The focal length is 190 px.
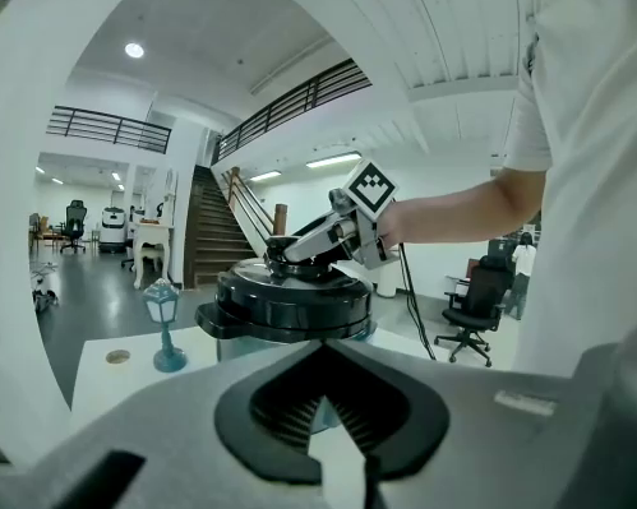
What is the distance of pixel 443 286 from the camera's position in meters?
2.63

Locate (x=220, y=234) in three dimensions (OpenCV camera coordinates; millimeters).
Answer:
(-1833, -375, 3349)

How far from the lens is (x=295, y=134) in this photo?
2.92m

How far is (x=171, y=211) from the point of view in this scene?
211.4 centimetres

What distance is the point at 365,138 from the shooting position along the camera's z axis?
297.0cm

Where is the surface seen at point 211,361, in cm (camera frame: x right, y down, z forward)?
(-24.8, 25.2, 38.4)

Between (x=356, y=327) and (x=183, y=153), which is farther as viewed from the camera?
(x=183, y=153)

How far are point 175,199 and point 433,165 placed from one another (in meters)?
3.85

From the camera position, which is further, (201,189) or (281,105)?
(281,105)

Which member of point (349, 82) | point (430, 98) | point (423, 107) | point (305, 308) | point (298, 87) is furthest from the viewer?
point (298, 87)

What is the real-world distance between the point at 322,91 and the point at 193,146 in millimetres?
2312

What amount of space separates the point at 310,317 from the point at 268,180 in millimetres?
5862

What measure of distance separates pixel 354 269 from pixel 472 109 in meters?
2.92

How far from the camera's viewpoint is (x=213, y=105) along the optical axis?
4816mm

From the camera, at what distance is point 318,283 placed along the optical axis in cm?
24.7

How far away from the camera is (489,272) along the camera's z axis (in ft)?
5.82

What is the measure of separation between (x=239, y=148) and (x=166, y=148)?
2675 mm

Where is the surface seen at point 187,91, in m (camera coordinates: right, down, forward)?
(-4.043, -4.984, 4.070)

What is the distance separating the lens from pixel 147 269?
8.300 ft

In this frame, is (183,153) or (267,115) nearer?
(183,153)

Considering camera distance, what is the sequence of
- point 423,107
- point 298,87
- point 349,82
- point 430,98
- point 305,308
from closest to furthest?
point 305,308 → point 430,98 → point 423,107 → point 349,82 → point 298,87

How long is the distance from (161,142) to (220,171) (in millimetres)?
2208

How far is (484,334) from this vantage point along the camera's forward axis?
1990mm
